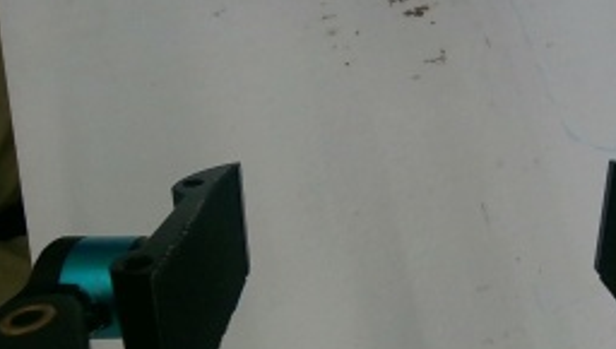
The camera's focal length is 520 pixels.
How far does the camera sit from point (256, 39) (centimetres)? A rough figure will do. 31
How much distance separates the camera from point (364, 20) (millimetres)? 313
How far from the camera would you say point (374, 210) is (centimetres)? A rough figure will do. 29
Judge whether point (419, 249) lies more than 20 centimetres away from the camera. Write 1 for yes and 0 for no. 1
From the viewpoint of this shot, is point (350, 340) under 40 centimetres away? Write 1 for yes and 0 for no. 1
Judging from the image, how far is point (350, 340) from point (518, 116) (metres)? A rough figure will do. 0.16
